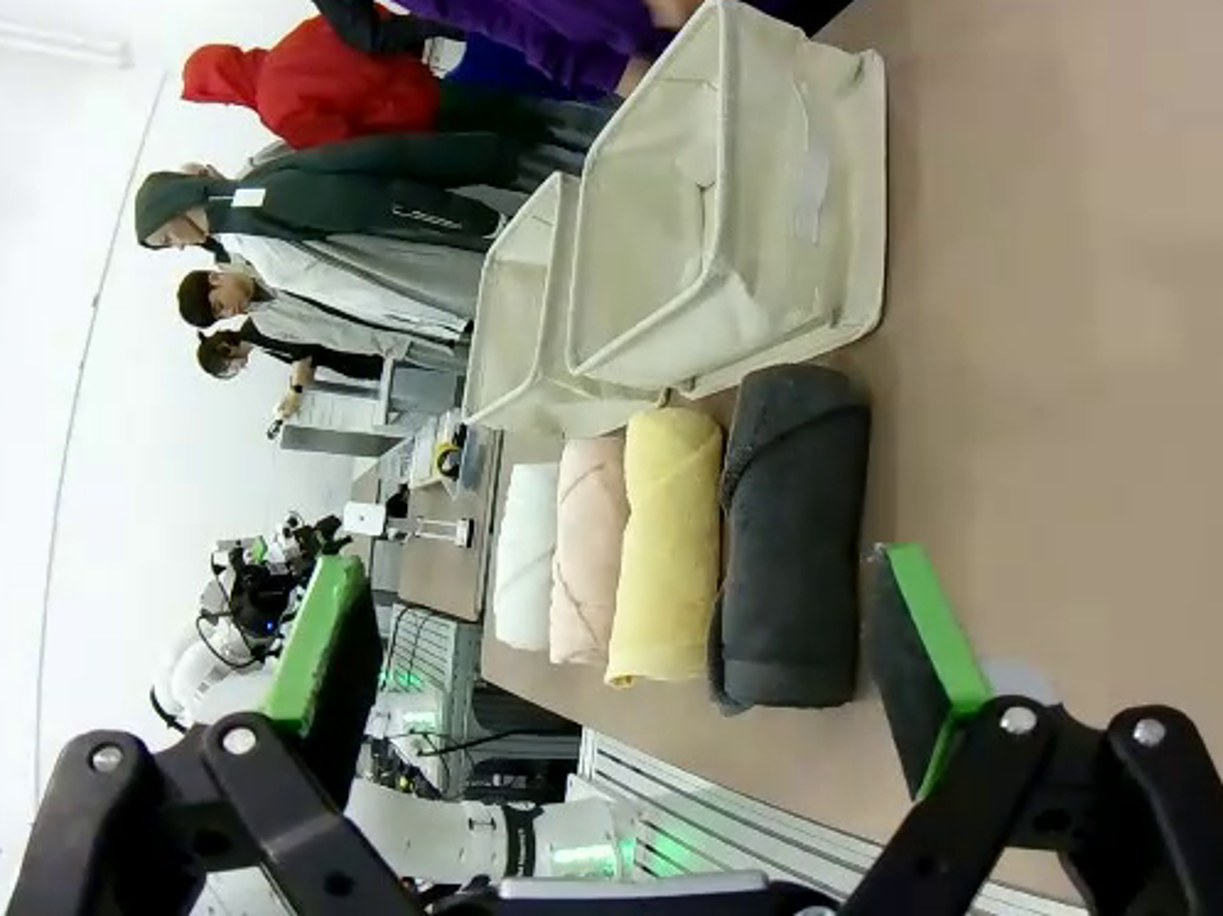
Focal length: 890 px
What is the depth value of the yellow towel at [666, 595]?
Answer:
64.8 centimetres.
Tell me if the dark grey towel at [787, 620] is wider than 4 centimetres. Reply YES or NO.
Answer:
YES.
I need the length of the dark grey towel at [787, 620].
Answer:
20.3 centimetres.
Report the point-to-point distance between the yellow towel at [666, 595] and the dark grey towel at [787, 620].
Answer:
17.1 centimetres.
